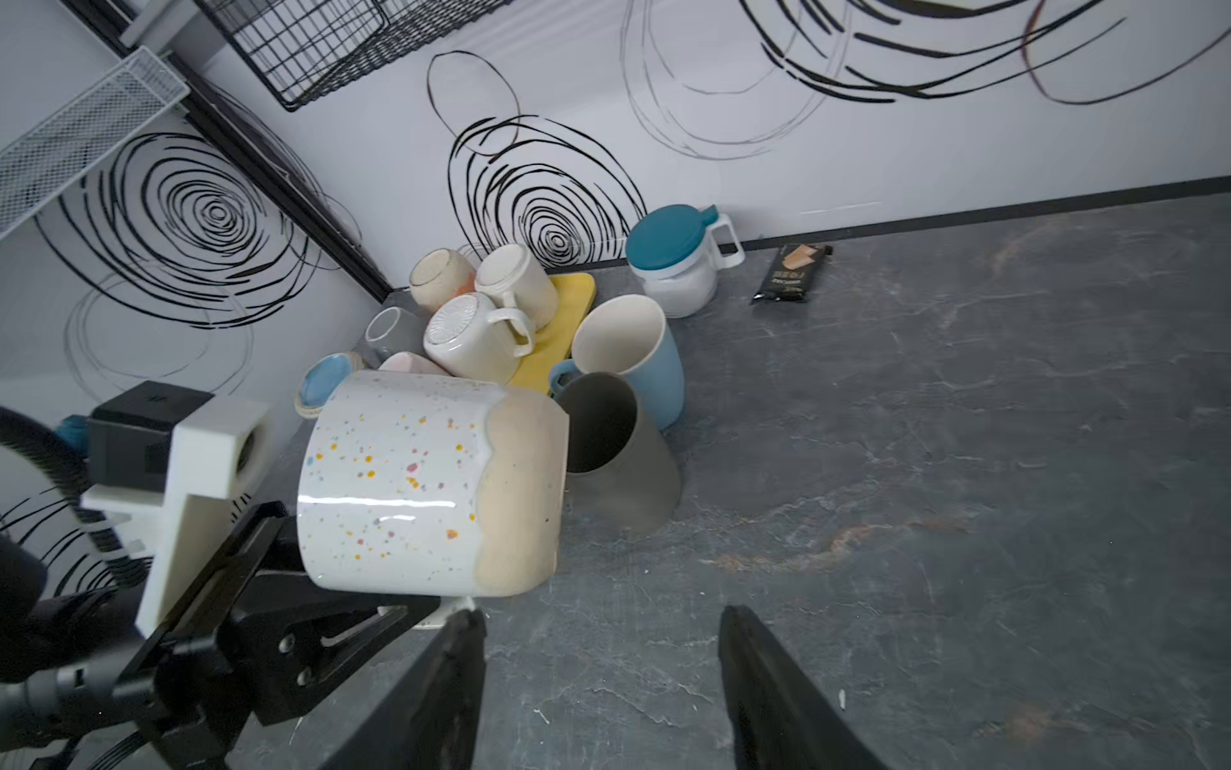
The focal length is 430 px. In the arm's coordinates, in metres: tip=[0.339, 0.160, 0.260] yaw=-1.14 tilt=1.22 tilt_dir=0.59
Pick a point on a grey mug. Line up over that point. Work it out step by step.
Grey mug: pixel (622, 482)
Going straight down, the gripper lands at: (758, 724)
Error right in the picture ≈ -0.050 m
Error up in the picture ≈ 0.122 m
Picture right, in the arm's axes = (cos(yaw), sin(yaw)) = (cos(-1.14), sin(-1.14)) = (0.418, -0.909)
Picture up, in the arm's axes = (-sin(yaw), cos(yaw)) = (0.909, 0.418)
Move = error right × picture right + error up × picture up = -0.050 × (0.418, -0.909) + 0.122 × (0.909, 0.418) = (0.090, 0.096) m
Target = tip + move = (0.339, 0.160) + (0.090, 0.096) = (0.429, 0.256) m
Distance to move = √(0.090² + 0.096²) = 0.132 m
Lined up before moving (within 0.02 m)? 0.132 ≥ 0.02, so no
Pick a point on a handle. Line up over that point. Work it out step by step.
Handle: pixel (506, 314)
Going straight down, the gripper lands at: (758, 724)
Error right in the picture ≈ -0.176 m
Error up in the picture ≈ 0.344 m
Picture right, in the arm's axes = (cos(yaw), sin(yaw)) = (cos(-1.14), sin(-1.14)) = (0.418, -0.909)
Picture up, in the arm's axes = (-sin(yaw), cos(yaw)) = (0.909, 0.418)
Move = error right × picture right + error up × picture up = -0.176 × (0.418, -0.909) + 0.344 × (0.909, 0.418) = (0.239, 0.304) m
Target = tip + move = (0.339, 0.160) + (0.239, 0.304) = (0.578, 0.464) m
Distance to move = √(0.239² + 0.304²) = 0.387 m
Lined up before moving (within 0.02 m)? 0.387 ≥ 0.02, so no
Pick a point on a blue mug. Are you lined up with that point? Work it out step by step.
Blue mug: pixel (626, 343)
Going straight down, the gripper lands at: (758, 724)
Error right in the picture ≈ -0.042 m
Error up in the picture ≈ 0.251 m
Picture right, in the arm's axes = (cos(yaw), sin(yaw)) = (cos(-1.14), sin(-1.14)) = (0.418, -0.909)
Picture up, in the arm's axes = (-sin(yaw), cos(yaw)) = (0.909, 0.418)
Move = error right × picture right + error up × picture up = -0.042 × (0.418, -0.909) + 0.251 × (0.909, 0.418) = (0.211, 0.143) m
Target = tip + move = (0.339, 0.160) + (0.211, 0.143) = (0.550, 0.303) m
Distance to move = √(0.211² + 0.143²) = 0.255 m
Lined up (within 0.02 m)? 0.255 ≥ 0.02, so no
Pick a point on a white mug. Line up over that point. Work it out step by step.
White mug: pixel (472, 346)
Going straight down, the gripper lands at: (758, 724)
Error right in the picture ≈ -0.221 m
Error up in the picture ≈ 0.319 m
Picture right, in the arm's axes = (cos(yaw), sin(yaw)) = (cos(-1.14), sin(-1.14)) = (0.418, -0.909)
Picture up, in the arm's axes = (-sin(yaw), cos(yaw)) = (0.909, 0.418)
Move = error right × picture right + error up × picture up = -0.221 × (0.418, -0.909) + 0.319 × (0.909, 0.418) = (0.198, 0.334) m
Target = tip + move = (0.339, 0.160) + (0.198, 0.334) = (0.537, 0.494) m
Distance to move = √(0.198² + 0.334²) = 0.388 m
Lined up before moving (within 0.02 m)? 0.388 ≥ 0.02, so no
